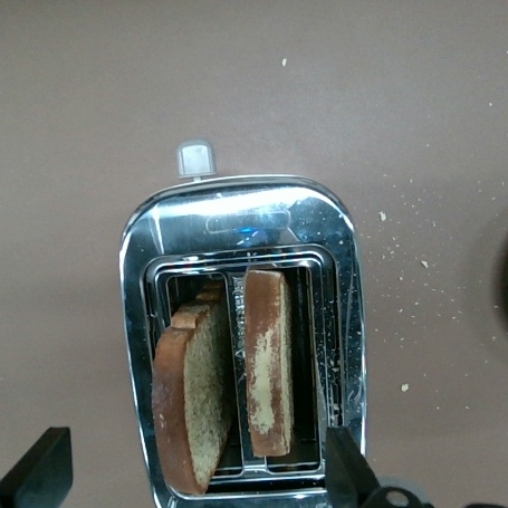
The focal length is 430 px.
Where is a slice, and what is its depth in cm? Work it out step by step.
Position in the image: (266, 295)
Opposite edges: (267, 271), (269, 455)
Span in the image = sqrt((269 - 267)**2 + (455 - 271)**2) = 184 px
Real span ~ 9.5 cm
Depth = focal length * real span / span in the image = 430 * 9.5 / 184 = 22.2 cm
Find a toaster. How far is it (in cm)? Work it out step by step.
Position in the image: (204, 229)
Opposite edges: (127, 346), (365, 329)
Span in the image = sqrt((365 - 127)**2 + (346 - 329)**2) = 239 px
Real span ~ 15.0 cm
Depth = focal length * real span / span in the image = 430 * 15.0 / 239 = 27.0 cm
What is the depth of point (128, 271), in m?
0.267
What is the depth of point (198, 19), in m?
0.408
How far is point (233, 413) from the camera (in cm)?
32.8
